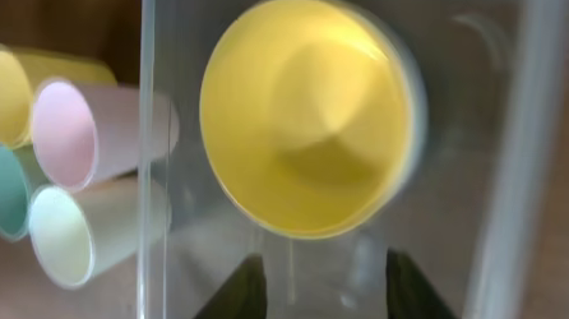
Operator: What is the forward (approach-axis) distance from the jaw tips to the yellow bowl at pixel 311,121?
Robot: roughly 6.3 in
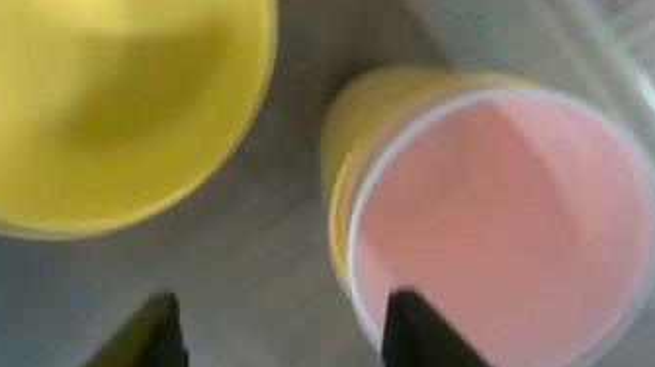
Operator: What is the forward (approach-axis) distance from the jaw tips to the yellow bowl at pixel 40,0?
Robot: roughly 5.5 in
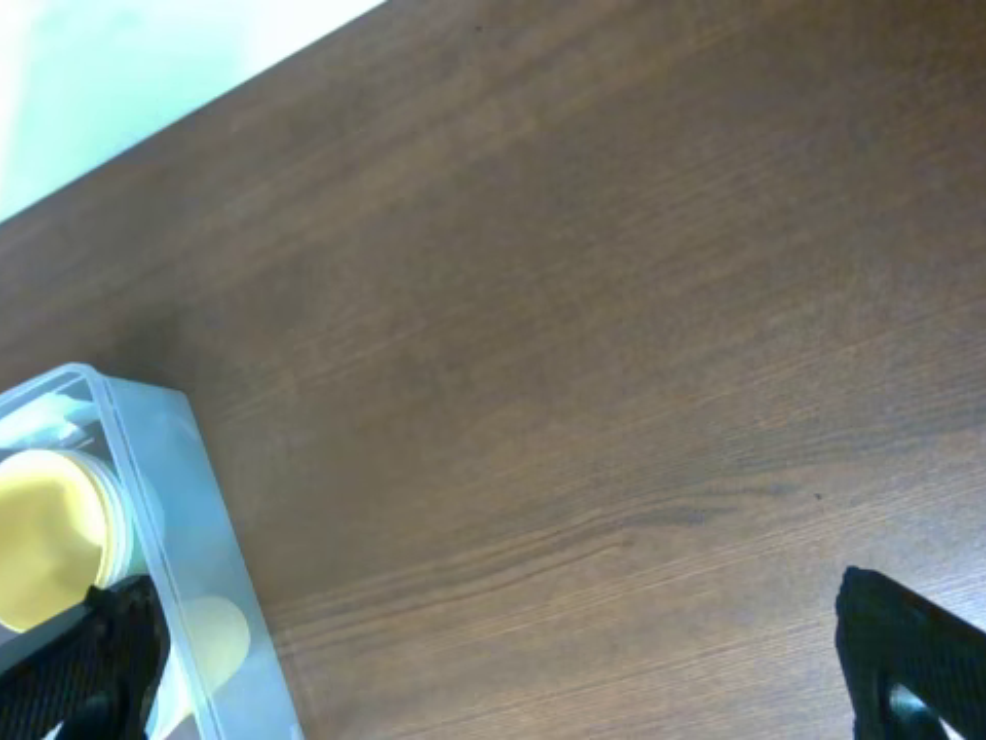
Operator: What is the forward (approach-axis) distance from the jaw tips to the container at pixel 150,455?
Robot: roughly 11.5 in
